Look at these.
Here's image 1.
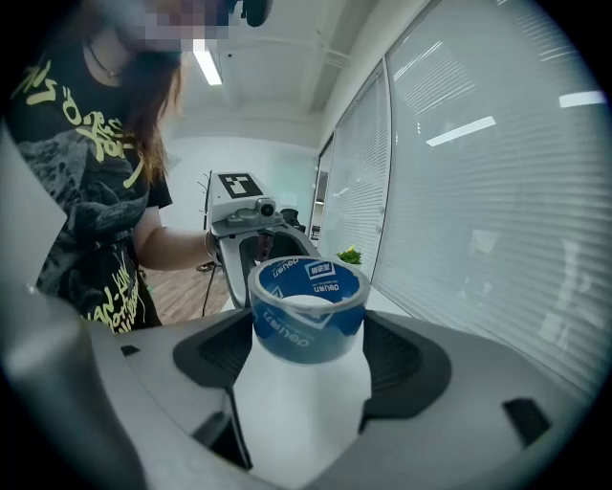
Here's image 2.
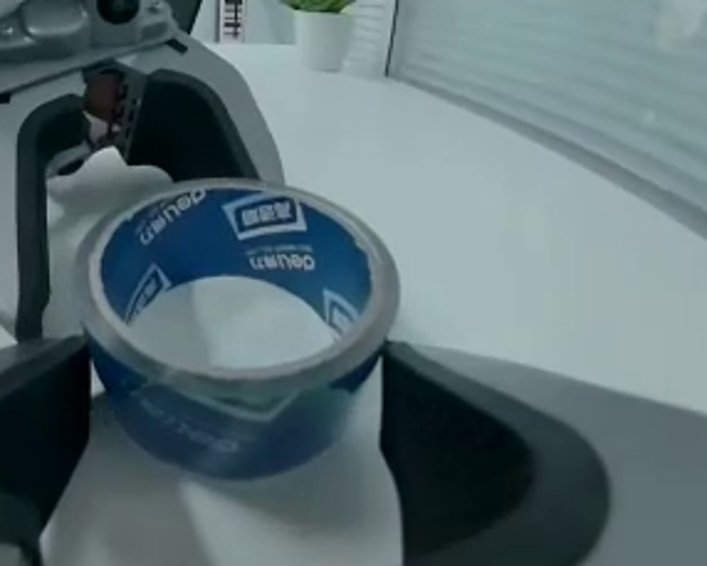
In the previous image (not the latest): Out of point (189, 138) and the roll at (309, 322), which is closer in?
the roll at (309, 322)

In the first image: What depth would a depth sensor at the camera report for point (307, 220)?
~252.9 centimeters

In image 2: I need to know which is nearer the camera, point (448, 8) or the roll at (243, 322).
the roll at (243, 322)

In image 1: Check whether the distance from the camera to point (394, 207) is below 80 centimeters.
yes

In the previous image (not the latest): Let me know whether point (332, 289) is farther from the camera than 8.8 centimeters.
yes

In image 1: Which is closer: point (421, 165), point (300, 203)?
point (421, 165)

